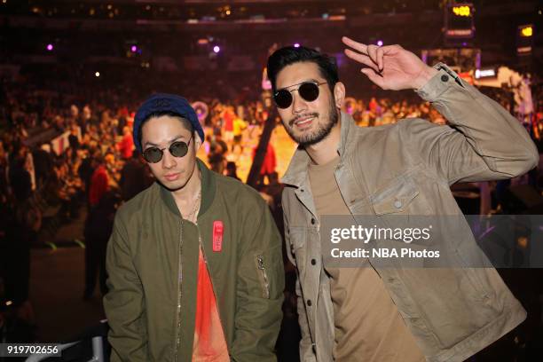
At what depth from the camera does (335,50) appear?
3359 centimetres

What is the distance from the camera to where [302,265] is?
262 cm

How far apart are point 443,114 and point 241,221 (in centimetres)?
116

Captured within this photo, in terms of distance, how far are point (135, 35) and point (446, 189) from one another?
127 ft

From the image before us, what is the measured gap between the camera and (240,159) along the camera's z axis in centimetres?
1555

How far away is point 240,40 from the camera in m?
38.1

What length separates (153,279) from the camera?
8.04 feet

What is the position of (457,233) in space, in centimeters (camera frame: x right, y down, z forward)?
(94, 27, 230)

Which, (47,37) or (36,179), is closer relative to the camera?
(36,179)

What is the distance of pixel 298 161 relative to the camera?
9.25 feet

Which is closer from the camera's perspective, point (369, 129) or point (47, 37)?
point (369, 129)

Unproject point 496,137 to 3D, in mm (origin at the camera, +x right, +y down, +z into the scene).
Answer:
(978, -187, 1987)

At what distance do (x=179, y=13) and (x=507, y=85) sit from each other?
30.7 meters

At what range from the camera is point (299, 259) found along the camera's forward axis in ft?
8.71

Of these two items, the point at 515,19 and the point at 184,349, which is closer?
the point at 184,349

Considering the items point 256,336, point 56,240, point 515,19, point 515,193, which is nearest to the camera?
point 256,336

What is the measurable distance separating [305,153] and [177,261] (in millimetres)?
1015

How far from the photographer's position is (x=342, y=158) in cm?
254

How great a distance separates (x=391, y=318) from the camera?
7.73ft

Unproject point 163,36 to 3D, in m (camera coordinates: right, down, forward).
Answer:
(-8.84, -11.82, 37.47)

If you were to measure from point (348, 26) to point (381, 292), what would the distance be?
36.7m

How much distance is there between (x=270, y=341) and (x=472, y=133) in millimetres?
1428

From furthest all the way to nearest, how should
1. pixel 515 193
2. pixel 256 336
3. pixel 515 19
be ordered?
pixel 515 19
pixel 515 193
pixel 256 336
